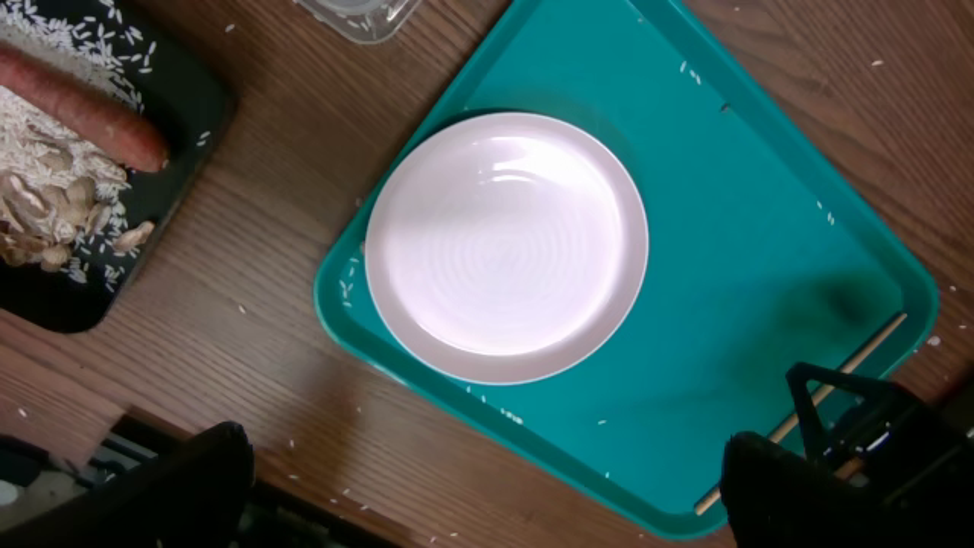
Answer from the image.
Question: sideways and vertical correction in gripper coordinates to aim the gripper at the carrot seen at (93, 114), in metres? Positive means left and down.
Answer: [0.209, -0.035]

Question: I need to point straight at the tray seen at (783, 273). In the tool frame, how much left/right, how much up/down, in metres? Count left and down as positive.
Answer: [-0.224, 0.091]

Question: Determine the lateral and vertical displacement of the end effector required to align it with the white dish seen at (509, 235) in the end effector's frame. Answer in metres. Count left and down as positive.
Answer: [-0.013, 0.051]

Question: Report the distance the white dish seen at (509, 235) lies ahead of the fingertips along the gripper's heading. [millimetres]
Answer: 243

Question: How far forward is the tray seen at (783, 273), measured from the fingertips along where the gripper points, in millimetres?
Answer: 267

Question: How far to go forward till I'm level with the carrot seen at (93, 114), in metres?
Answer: 0.198

